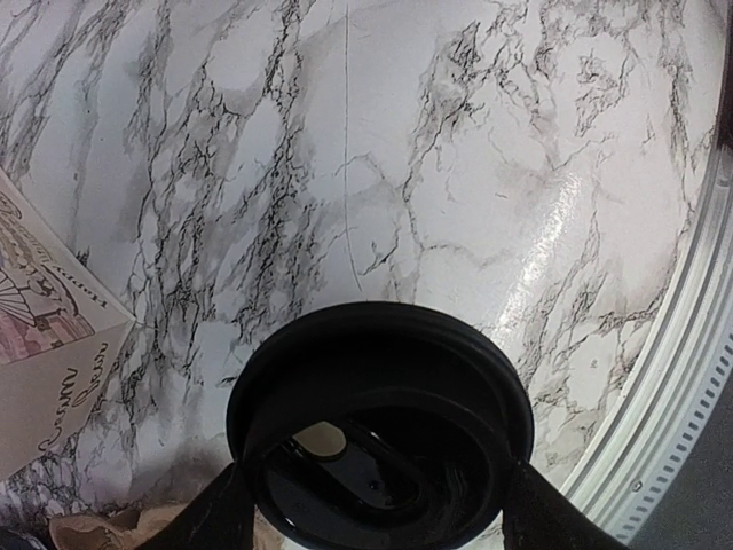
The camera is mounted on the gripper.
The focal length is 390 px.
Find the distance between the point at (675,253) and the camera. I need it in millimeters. Approximately 226 millimetres
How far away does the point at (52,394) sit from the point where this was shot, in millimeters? Approximately 153 millimetres
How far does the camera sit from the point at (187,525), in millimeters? Approximately 60 millimetres
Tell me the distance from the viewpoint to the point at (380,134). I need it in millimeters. Approximately 217 millimetres
